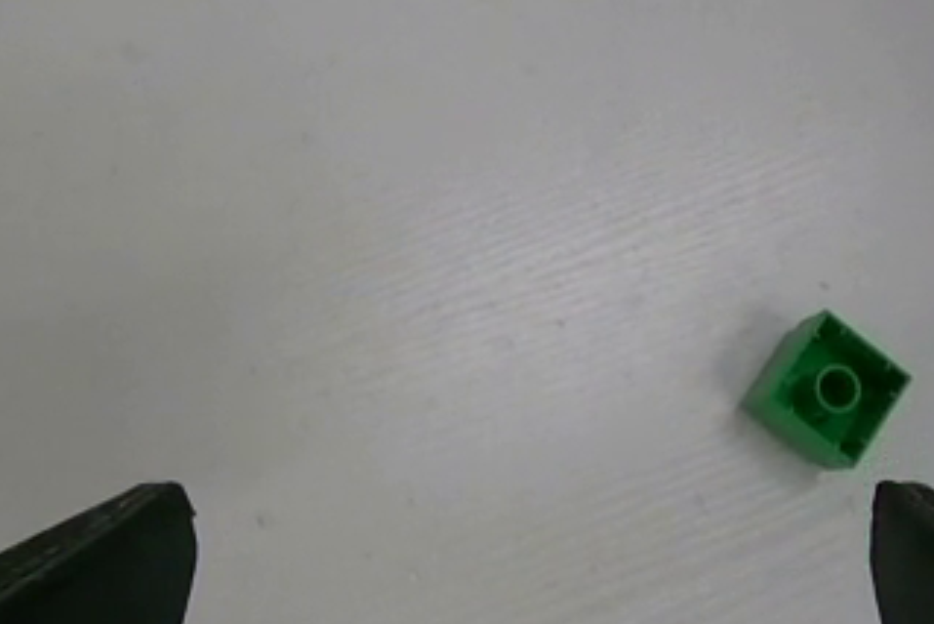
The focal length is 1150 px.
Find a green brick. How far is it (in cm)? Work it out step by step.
Pixel: (830, 388)
Edges: (790, 447), (863, 337)
Span in pixels = √((863 − 790)² + (447 − 337)²) = 132 px
Physical span ≈ 3.6 cm
Distance from the camera = focal length × physical span ÷ span in pixels = 1150 × 3.6 ÷ 132 = 31.4 cm
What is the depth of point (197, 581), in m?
0.294
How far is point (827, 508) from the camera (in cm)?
33.1
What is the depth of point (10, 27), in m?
0.304
